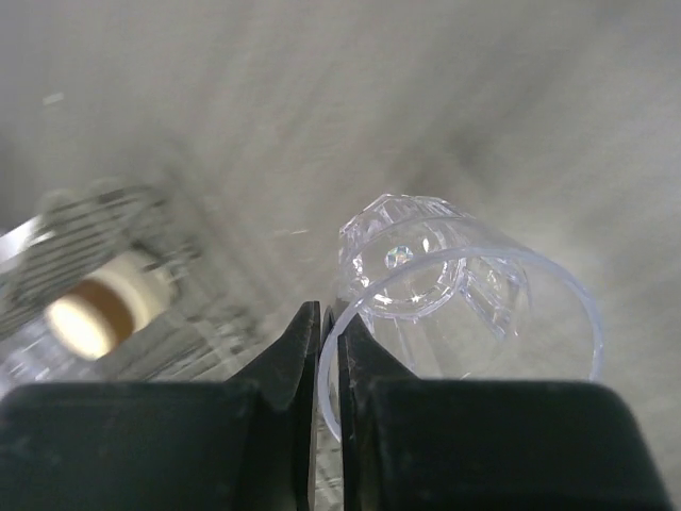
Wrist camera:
Prompt: Camera-to-spot at pixel 265,224 range?
[A] 59.6cm
[B] 34.1cm
Response: B

Prompt: Estimate the camera's range to the spot at pixel 170,195.
[A] 19.2cm
[B] 38.2cm
Response: B

Prompt: depth of the spot at pixel 40,322
[A] 42.6cm
[B] 21.7cm
Response: A

Prompt: Depth estimate for the spot at pixel 518,105, please.
[A] 47.5cm
[B] 220.9cm
[C] 22.0cm
[D] 102.4cm
Response: C

Prompt: From this vantage point, how far off is the spot at pixel 73,38?
[A] 17.7cm
[B] 25.3cm
[C] 36.2cm
Response: C

Prompt: From where this photo was taken, how far away is the spot at pixel 648,408?
[A] 25.0cm
[B] 43.5cm
[C] 14.4cm
Response: A

